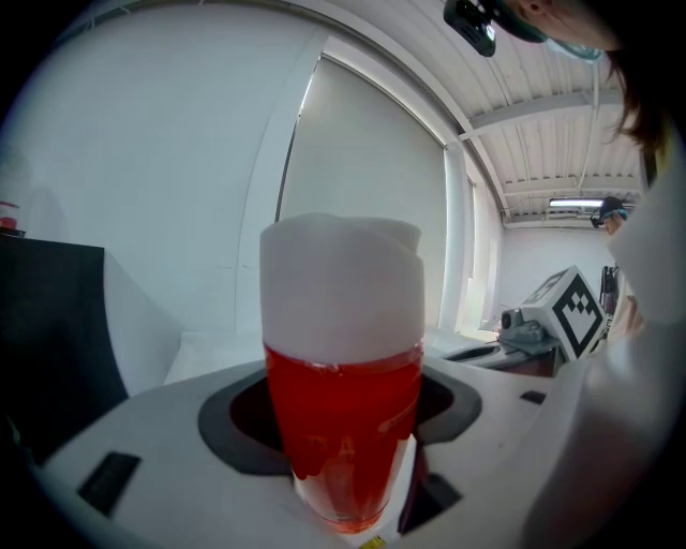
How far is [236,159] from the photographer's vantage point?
1.206 feet

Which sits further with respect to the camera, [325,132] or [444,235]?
[444,235]

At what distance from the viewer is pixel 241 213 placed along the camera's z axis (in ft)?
1.31

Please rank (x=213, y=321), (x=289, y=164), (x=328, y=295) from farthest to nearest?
1. (x=289, y=164)
2. (x=213, y=321)
3. (x=328, y=295)

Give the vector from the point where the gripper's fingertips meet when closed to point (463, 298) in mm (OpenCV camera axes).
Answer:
(1197, 185, 1289)

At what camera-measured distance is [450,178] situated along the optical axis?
1444 mm

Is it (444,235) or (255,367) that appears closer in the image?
(255,367)

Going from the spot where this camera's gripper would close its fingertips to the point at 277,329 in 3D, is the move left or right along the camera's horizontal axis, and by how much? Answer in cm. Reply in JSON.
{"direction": "left", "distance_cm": 3.8}

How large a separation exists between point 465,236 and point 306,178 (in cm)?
153.9

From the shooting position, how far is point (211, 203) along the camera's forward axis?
35.1 centimetres

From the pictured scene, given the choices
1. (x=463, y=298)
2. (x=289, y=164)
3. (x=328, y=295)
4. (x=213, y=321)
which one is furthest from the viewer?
(x=463, y=298)

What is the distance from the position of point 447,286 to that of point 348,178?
136.9cm

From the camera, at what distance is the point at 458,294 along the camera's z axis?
136.8cm

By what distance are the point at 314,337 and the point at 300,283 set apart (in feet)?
0.07

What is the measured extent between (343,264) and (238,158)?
22.03 inches

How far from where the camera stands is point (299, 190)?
63.9 centimetres

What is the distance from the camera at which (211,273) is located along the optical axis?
36.9cm

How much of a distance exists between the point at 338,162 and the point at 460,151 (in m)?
1.76

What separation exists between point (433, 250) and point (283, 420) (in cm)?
152.7

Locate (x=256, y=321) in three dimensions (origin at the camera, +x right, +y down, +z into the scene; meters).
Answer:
(-0.262, 0.140, 0.444)

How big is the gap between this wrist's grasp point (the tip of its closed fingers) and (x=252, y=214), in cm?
46.8

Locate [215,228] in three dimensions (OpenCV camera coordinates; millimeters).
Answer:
(-348, -126, 366)

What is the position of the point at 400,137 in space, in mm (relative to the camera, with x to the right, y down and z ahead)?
(446, -1082, 1008)

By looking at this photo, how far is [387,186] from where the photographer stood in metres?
0.94

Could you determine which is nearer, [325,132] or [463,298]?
[325,132]

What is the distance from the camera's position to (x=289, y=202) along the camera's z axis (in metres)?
0.62

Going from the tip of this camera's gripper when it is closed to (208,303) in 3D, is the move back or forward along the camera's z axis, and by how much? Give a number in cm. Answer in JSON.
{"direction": "forward", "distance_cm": 25.7}
